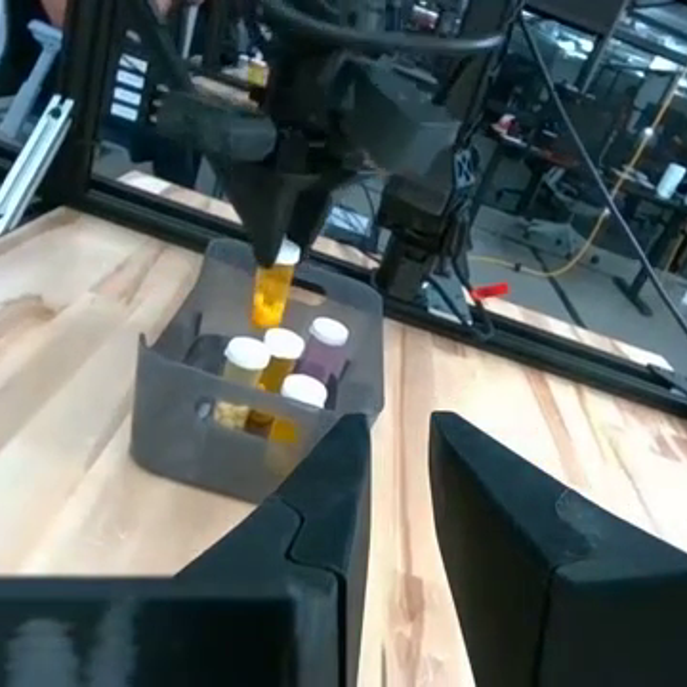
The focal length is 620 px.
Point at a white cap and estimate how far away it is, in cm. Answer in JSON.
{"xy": [306, 390], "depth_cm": 36.1}
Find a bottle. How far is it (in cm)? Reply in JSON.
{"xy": [271, 279], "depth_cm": 40.0}
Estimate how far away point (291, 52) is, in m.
0.323
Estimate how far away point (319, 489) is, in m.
0.075
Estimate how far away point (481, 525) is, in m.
0.079
